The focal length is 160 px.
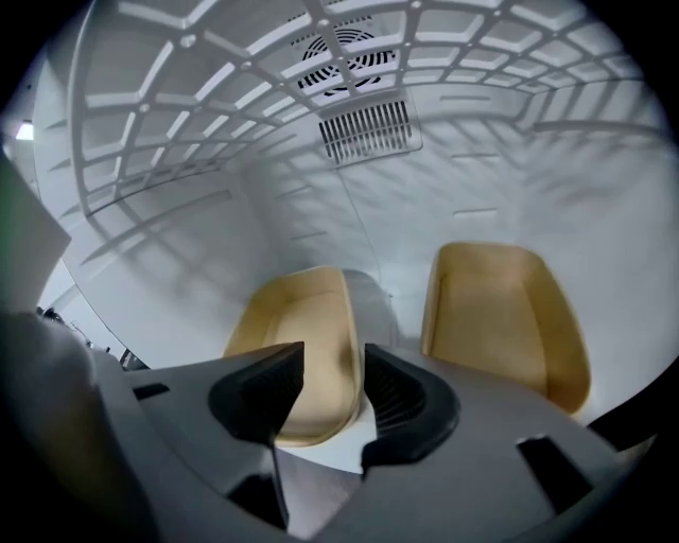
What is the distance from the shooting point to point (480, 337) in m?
0.109

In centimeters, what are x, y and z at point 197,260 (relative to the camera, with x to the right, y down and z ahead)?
(-14.3, -0.7, 13.5)

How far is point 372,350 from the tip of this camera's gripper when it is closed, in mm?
35

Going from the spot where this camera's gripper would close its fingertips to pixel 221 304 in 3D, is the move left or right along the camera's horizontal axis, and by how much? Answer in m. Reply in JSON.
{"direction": "left", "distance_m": 0.123}

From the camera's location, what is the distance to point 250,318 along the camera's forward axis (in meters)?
0.172

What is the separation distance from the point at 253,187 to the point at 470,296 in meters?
0.290

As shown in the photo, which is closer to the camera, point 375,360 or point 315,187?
point 375,360

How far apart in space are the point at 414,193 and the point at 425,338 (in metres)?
0.144

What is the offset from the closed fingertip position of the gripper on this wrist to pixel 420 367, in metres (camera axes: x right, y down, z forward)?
(0.045, -0.008, -0.046)

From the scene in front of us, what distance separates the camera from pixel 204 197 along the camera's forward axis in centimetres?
14.0

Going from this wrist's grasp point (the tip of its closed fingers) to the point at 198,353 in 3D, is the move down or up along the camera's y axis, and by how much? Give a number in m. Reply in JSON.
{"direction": "down", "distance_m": 0.036}

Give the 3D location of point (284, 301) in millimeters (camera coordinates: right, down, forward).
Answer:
(-69, 46, 205)

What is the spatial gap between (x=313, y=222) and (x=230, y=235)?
0.343 feet

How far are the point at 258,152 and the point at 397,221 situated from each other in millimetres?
188

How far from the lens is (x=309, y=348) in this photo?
15.3 cm

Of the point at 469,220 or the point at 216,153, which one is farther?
the point at 469,220

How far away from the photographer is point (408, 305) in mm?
167

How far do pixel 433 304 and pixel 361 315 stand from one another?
8.6 centimetres

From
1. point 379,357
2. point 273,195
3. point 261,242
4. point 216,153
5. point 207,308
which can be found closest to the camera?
point 379,357

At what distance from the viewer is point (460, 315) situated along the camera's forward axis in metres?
0.130

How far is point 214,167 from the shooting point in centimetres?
14.4

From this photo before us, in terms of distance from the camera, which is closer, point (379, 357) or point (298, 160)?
point (379, 357)

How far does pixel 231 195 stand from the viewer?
0.174 m

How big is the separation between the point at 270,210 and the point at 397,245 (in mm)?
172

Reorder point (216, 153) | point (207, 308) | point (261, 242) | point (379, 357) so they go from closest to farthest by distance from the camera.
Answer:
point (379, 357) < point (216, 153) < point (207, 308) < point (261, 242)

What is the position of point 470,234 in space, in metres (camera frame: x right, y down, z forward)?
(0.161, -0.039, 0.158)

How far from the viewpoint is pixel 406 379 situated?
0.058 meters
